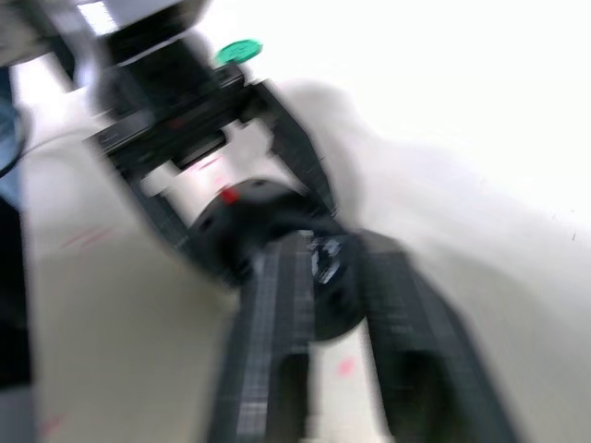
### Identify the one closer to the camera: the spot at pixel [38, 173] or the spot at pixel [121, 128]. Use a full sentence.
Weighing the spot at pixel [38, 173] against the spot at pixel [121, 128] for camera distance, the nearer is the spot at pixel [121, 128].

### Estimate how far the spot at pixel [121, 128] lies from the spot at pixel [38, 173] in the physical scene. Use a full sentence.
The direct distance between the spot at pixel [38, 173] and the spot at pixel [121, 128] works out to 20.8 centimeters.

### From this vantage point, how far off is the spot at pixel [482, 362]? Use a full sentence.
From where the picture was taken, the spot at pixel [482, 362] is about 6.1 centimeters away.

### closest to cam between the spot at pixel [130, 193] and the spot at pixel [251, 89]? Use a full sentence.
From the camera's viewpoint, the closer of the spot at pixel [130, 193] and the spot at pixel [251, 89] is the spot at pixel [130, 193].

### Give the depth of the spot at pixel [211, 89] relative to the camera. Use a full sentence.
In camera coordinates, the spot at pixel [211, 89] has a depth of 16.2 centimeters.

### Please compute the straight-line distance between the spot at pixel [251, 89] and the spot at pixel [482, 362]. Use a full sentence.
From the spot at pixel [251, 89] to the spot at pixel [482, 362] it is 15.7 centimeters.

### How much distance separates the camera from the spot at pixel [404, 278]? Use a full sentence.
The distance from the camera to the spot at pixel [404, 278] is 7.2 centimeters.

